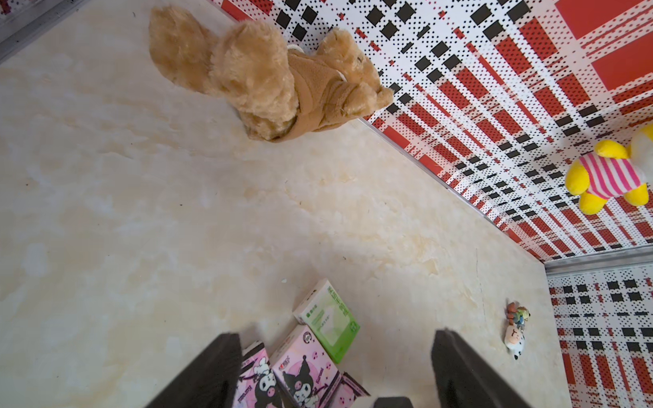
Let me check the distance from pixel [93, 313] to pixel [536, 206]. (Unit: centimeters) A rough figure will do. Leave out the unit. 86
From this vantage point, how far off is pixel [159, 236] (centimeters)? A rough figure will do. Leave out the unit. 28
What's the distance from my viewpoint to pixel [93, 313] (centimeters)? A rough figure will do. Leave out the unit. 24
Checking: how far is pixel [536, 206] from my camera right now (centimeters)? A rough figure will do. Leave out the unit. 67
How far is pixel [574, 403] beyond pixel [541, 147] as seen from the camera (centimeters)? A rough figure will do. Leave out the unit. 17
How far is pixel [494, 178] from me, looking through this camera (centimeters)? A rough figure will do. Leave out the unit. 63
